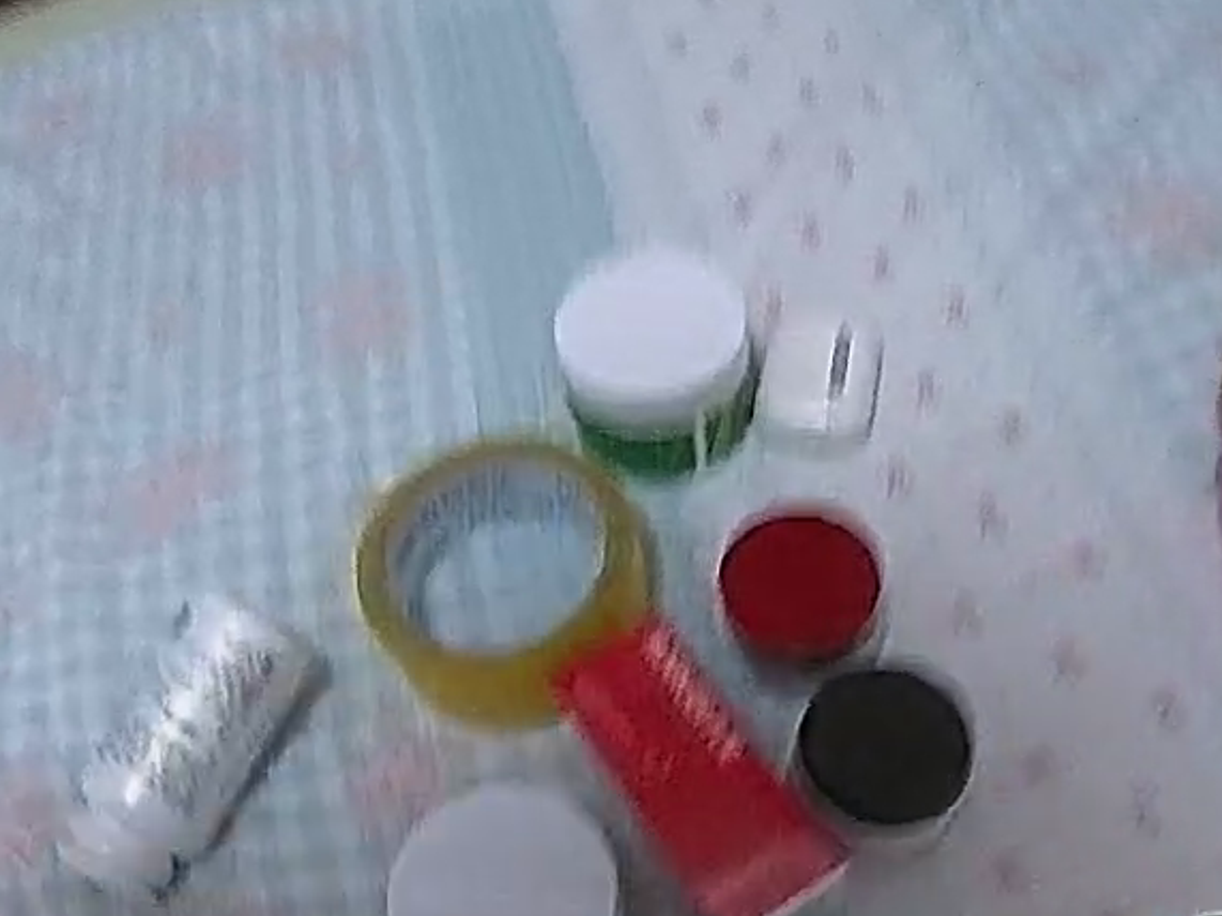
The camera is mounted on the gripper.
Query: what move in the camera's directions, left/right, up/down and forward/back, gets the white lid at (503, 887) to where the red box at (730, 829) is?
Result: Right: 7 cm, then up: 2 cm, then back: 0 cm
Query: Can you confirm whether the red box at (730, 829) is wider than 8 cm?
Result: No
